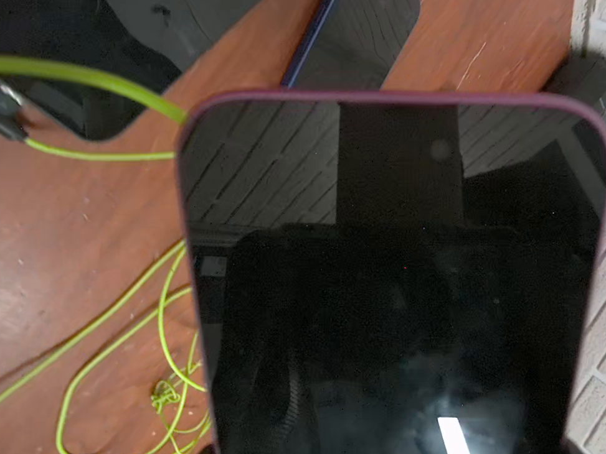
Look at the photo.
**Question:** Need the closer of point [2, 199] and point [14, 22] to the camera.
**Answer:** Point [14, 22]

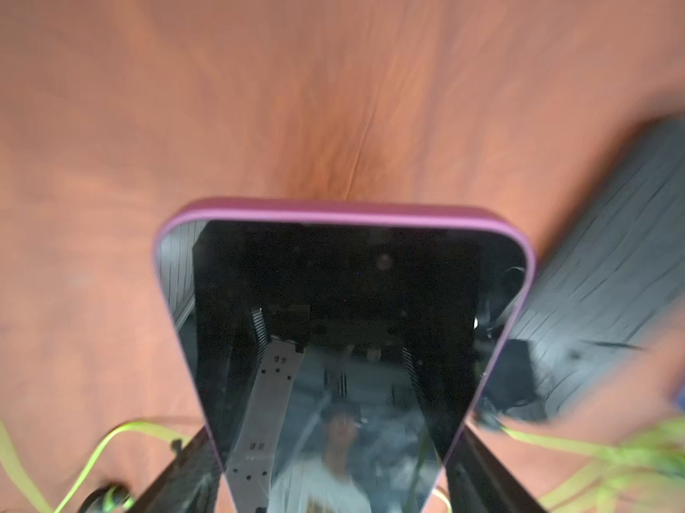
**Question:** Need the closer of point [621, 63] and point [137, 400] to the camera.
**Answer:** Point [621, 63]

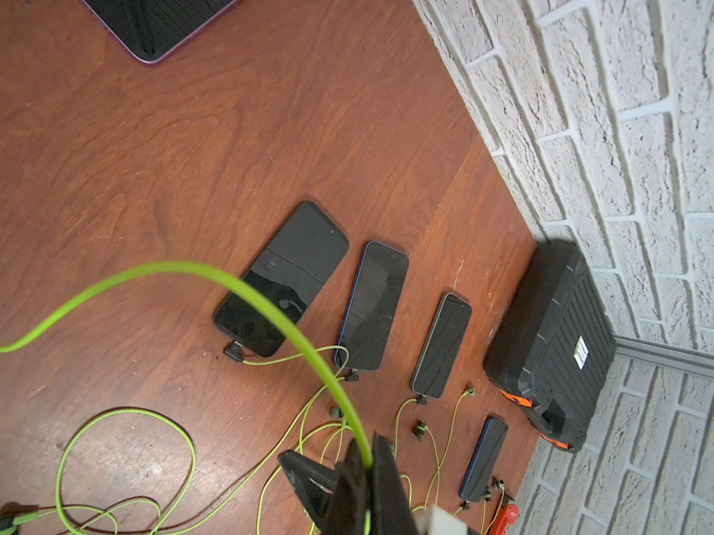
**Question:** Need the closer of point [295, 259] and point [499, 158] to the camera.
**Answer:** Point [295, 259]

